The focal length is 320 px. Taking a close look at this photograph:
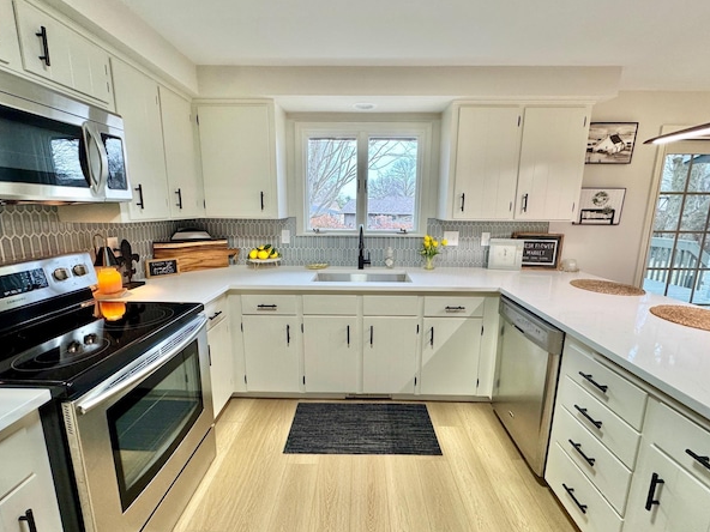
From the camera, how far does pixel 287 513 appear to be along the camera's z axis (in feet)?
5.12

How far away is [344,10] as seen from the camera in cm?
160

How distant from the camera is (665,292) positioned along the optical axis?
116 inches

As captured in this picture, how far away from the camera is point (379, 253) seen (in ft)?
9.43

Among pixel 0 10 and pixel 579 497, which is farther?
pixel 579 497

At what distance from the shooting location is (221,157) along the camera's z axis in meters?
2.44

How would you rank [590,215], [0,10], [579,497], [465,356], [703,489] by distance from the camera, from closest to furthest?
[703,489] < [0,10] < [579,497] < [465,356] < [590,215]

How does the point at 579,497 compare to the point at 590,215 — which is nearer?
the point at 579,497

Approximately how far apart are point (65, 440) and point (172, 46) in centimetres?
217

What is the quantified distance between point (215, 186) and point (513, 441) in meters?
2.76

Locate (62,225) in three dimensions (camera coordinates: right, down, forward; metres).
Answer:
(-1.60, -0.22, 1.74)

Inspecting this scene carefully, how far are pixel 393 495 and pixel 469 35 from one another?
101 inches

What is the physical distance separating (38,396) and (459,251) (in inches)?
106

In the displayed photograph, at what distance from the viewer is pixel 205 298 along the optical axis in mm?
1836

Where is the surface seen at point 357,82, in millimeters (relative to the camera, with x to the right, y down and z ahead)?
(19, -1299, 2242)

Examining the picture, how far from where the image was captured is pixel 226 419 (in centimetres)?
222

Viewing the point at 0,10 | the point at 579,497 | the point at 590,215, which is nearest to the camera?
the point at 0,10

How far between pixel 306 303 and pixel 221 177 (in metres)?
1.20

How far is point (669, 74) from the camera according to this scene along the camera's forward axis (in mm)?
2289

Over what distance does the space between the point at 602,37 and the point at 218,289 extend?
2.72 m

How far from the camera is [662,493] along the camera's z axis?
3.37ft

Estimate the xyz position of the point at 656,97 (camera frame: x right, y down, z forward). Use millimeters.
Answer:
(2470, -1380, 2597)
